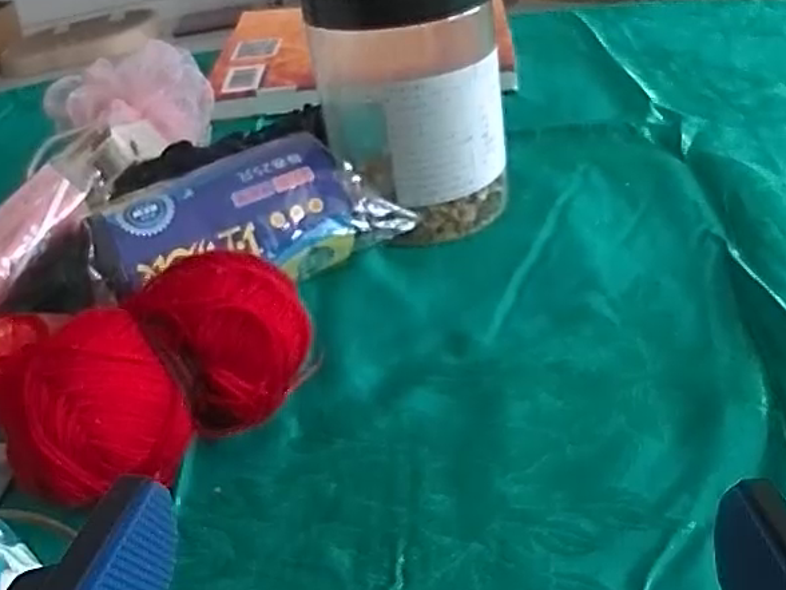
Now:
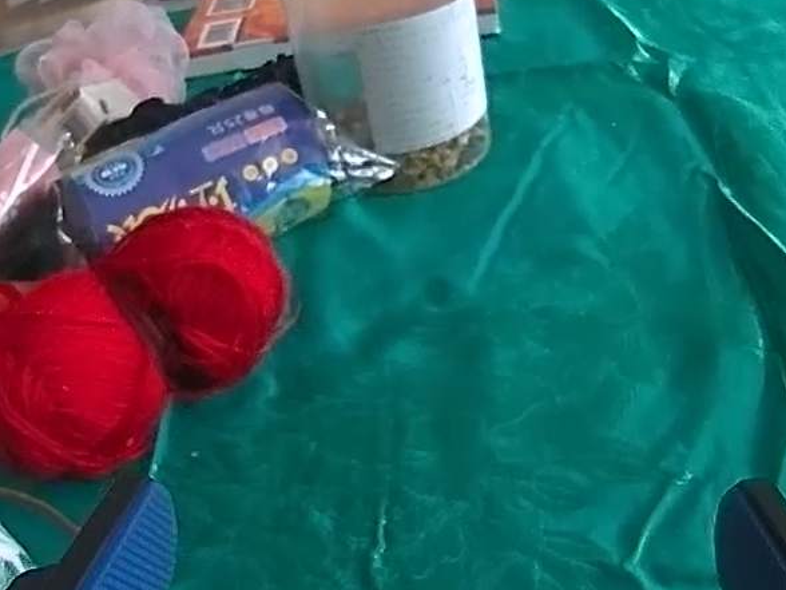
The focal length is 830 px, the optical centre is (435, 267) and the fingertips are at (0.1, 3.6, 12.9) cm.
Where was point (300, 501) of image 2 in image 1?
[319, 538]
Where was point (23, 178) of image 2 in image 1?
[53, 213]
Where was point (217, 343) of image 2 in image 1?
[244, 384]
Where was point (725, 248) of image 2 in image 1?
[732, 308]
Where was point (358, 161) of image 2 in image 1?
[382, 212]
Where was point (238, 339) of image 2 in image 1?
[264, 381]
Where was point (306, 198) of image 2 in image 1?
[330, 247]
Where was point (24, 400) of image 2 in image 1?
[58, 431]
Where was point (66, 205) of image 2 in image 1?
[96, 243]
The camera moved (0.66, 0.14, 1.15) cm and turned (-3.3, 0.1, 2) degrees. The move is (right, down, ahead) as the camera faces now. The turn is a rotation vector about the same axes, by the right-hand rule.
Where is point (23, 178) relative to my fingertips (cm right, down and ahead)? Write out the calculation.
In image 1: (53, 213)
Lens distortion: too large to triangulate
Depth by eye ~ 30.4 cm
Right of the camera ~ -16.6 cm
Down from the camera ~ -3.6 cm
Offset = (right, down, depth) - fingertips = (-16.6, -3.6, 30.4) - (0.1, 3.6, 12.9) = (-16.7, -7.2, 17.5) cm
If I closed now, would that point be between the fingertips? no
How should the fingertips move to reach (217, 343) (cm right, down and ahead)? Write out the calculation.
In image 1: (244, 384)
Lens distortion: small
Corrected for the turn = (244, 384) rotated by (3.3, -0.1, -2) degrees = (247, 342)
Parallax in x = 247 - 217 = 30 px
Pixels from centre = 247 - 435 = -188 px
Depth = (focal length * move right - pixels from centre * move ahead) / parallax = (830 * 0.66 - (-188) * 1.15) / 30 = (547.8 - (-216.2)) / 30 = 764 / 30 = 25.5 cm
Right of the camera ~ -6.9 cm
Down from the camera ~ 2.4 cm
Offset = (right, down, depth) - fingertips = (-6.9, 2.4, 25.5) - (0.1, 3.6, 12.9) = (-7.0, -1.2, 12.6) cm
If I closed now, would that point be between the fingertips? no
